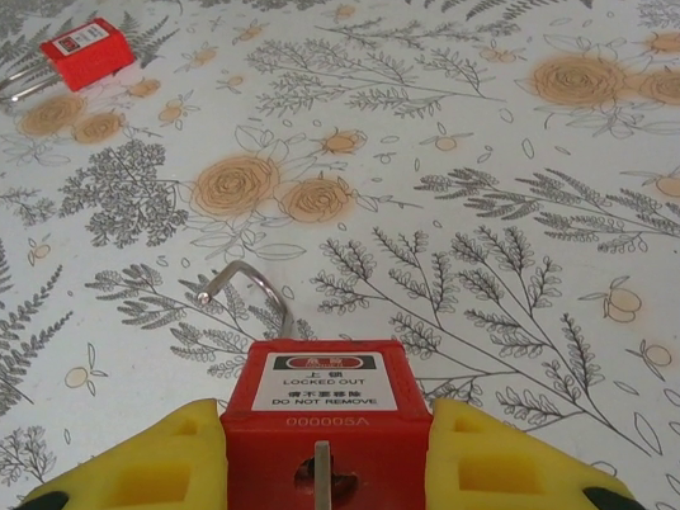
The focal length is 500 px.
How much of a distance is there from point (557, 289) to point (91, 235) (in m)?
0.192

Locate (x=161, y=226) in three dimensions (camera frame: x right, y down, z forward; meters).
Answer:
(-0.079, -0.013, 0.215)

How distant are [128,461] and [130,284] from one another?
0.139 meters

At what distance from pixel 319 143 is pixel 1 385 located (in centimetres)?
16.4

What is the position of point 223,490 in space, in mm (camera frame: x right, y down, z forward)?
(-16, 32, 68)

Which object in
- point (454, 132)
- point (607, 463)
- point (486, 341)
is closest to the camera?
point (607, 463)

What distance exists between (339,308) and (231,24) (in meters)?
0.242

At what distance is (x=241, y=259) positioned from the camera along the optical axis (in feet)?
0.650

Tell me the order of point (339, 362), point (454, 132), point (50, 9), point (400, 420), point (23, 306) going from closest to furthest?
1. point (400, 420)
2. point (339, 362)
3. point (23, 306)
4. point (454, 132)
5. point (50, 9)

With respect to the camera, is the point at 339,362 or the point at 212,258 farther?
the point at 212,258

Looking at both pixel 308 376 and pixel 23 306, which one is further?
pixel 23 306

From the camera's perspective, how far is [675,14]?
0.268 meters

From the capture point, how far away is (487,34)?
0.279 meters

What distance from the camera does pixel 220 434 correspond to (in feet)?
0.260

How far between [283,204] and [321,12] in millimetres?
176

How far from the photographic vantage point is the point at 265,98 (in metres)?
0.268

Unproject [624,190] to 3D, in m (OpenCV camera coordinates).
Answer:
(0.111, -0.025, 0.197)

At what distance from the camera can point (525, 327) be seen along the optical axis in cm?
16.5

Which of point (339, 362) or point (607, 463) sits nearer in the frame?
point (339, 362)

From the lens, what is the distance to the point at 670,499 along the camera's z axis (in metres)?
0.131

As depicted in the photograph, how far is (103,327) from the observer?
0.608 ft

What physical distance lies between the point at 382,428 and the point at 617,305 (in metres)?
0.120

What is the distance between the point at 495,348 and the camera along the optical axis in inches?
6.38
